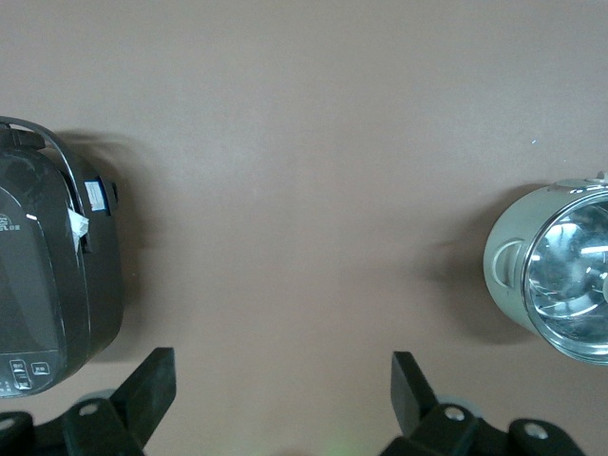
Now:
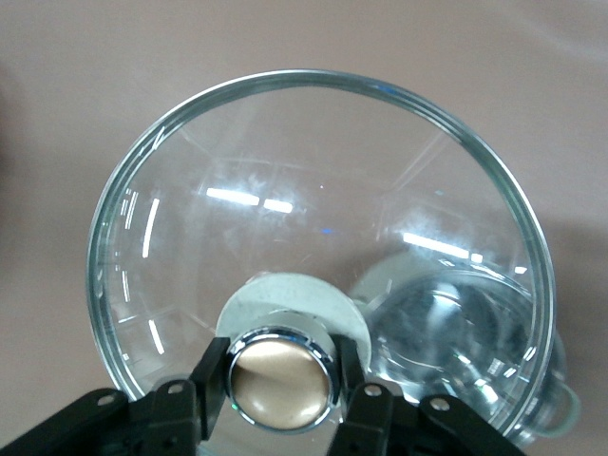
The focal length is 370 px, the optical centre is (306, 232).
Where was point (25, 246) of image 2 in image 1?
[193, 289]
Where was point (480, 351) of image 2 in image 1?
out of view
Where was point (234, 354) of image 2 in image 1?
moved
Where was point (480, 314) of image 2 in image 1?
out of view
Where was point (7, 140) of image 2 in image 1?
[159, 203]
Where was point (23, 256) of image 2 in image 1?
[193, 297]
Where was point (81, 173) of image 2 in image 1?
[229, 212]
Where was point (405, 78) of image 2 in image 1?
[482, 59]
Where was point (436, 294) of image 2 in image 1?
out of view
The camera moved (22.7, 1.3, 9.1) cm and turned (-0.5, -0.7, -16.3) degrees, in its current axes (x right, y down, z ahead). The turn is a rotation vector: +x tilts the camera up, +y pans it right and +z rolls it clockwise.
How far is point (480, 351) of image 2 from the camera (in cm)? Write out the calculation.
Same point in image 1: out of view, so can't triangulate
Depth by eye ≈ 21.5 cm
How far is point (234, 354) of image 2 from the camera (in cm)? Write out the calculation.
Same point in image 1: it moved, so can't triangulate
Depth by eye ≈ 13.5 cm
